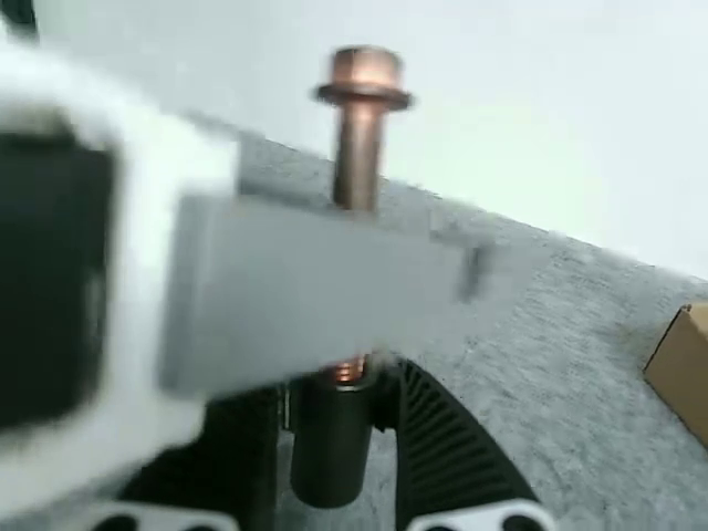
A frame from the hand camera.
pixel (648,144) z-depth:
36 centimeters
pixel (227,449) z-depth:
9 centimeters
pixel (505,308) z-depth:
32 centimeters
